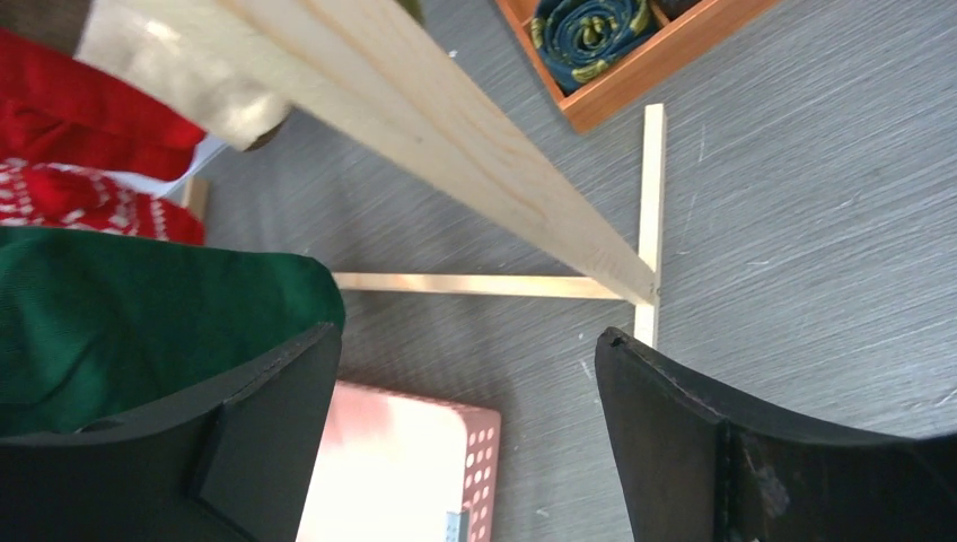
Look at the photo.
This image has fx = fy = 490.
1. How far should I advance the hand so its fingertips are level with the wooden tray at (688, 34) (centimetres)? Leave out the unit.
26
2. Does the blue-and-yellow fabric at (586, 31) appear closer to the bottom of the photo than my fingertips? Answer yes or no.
No
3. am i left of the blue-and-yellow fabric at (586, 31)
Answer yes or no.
Yes
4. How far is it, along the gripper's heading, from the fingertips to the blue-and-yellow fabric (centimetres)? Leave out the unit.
29
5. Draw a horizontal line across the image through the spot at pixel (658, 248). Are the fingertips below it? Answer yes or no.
Yes
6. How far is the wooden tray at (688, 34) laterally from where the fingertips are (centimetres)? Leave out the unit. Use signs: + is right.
15
